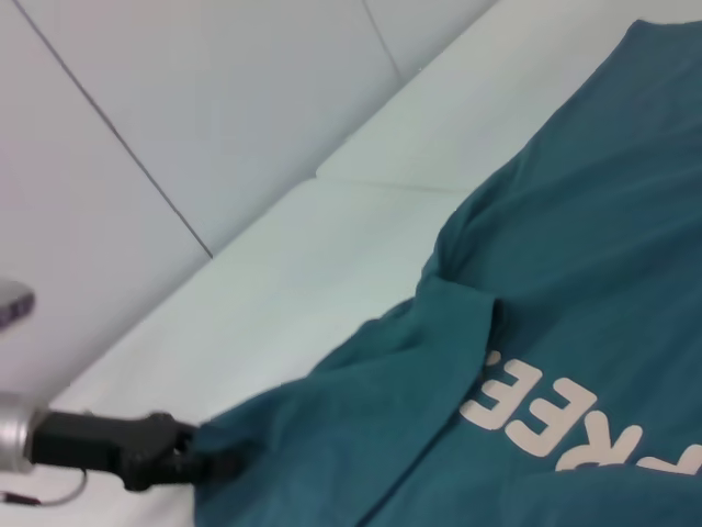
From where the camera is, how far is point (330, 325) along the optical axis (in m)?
0.599

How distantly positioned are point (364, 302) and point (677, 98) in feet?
1.060

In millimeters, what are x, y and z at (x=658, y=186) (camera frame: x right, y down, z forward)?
(225, -59, 500)

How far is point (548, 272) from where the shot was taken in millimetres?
488

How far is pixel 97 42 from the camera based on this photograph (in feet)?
2.540

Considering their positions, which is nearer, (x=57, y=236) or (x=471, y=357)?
(x=471, y=357)

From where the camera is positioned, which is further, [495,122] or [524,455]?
[495,122]

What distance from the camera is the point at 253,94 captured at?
0.894 metres

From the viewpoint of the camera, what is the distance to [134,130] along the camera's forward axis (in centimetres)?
82.0

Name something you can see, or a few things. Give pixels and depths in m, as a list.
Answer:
- pale wall [166, 110]: 0.836 m
- shirt [592, 275]: 0.462 m

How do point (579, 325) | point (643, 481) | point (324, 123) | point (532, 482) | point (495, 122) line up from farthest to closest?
point (324, 123), point (495, 122), point (579, 325), point (532, 482), point (643, 481)

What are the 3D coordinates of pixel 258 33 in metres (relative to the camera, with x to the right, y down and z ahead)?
(-0.130, -0.304, 0.876)

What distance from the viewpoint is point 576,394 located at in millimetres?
399

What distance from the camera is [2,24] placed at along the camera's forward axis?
2.342 ft

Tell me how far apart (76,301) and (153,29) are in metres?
0.343

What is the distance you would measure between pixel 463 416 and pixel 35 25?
2.073 feet

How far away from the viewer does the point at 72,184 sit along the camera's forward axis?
793 millimetres

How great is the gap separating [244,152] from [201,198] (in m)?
0.086
